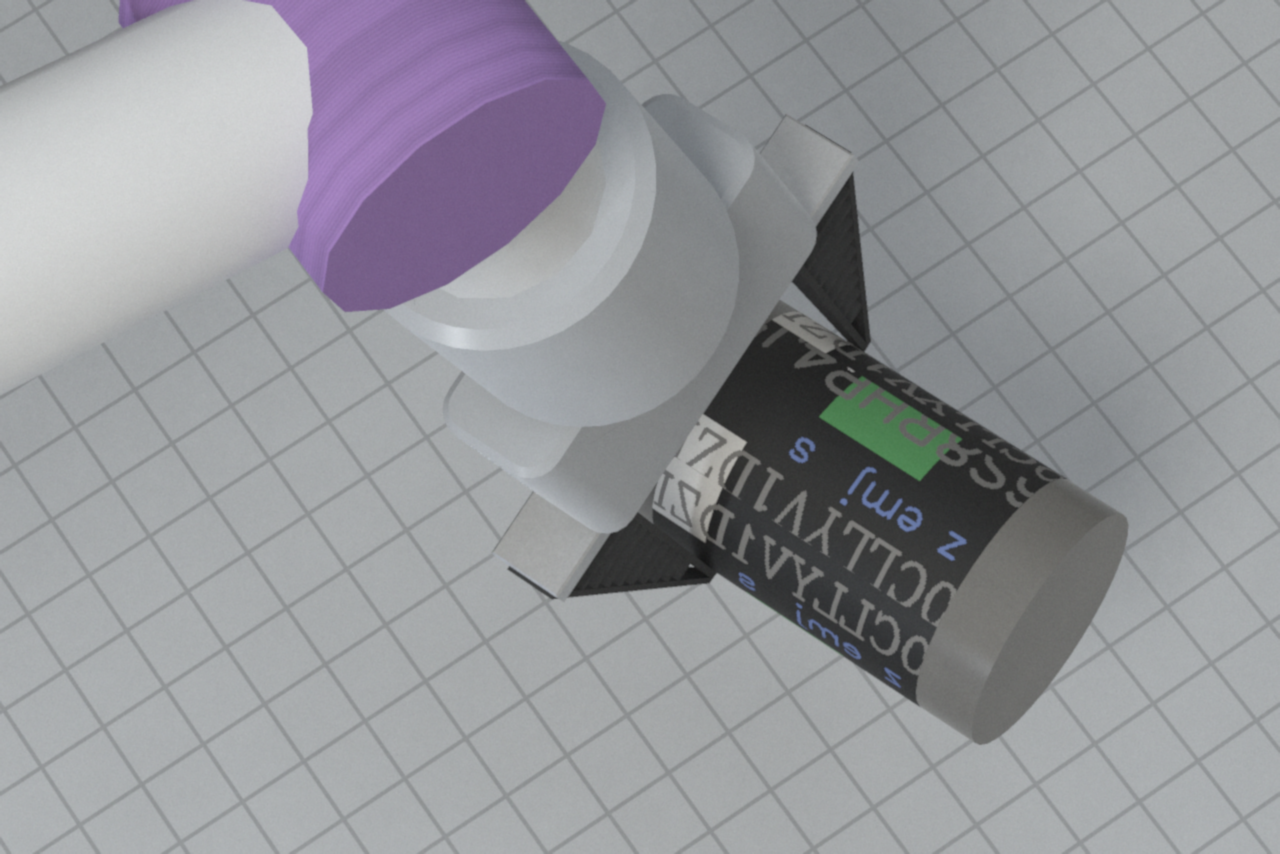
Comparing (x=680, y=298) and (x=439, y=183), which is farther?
(x=680, y=298)

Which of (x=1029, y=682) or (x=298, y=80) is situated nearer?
(x=298, y=80)

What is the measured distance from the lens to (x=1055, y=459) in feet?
3.576

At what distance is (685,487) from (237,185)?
30.0 centimetres

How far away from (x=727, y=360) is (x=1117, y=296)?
33.6 cm

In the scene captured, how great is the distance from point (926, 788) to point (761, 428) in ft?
0.712

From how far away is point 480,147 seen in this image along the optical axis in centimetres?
60.2

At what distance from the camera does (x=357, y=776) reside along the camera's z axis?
3.484 feet

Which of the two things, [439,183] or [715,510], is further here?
[715,510]

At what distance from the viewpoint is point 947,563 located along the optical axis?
0.851m

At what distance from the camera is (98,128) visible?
0.581 meters

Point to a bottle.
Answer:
(890,526)

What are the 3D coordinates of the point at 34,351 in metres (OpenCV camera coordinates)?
(-0.089, -0.011, 0.580)

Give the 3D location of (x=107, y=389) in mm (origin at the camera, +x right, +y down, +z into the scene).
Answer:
(-150, -11, 1105)

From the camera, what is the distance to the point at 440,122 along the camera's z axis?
58.9 cm

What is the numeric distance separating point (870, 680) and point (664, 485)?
8.01 inches

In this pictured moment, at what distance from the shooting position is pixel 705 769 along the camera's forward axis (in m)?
1.060

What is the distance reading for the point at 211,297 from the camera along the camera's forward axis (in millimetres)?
1114
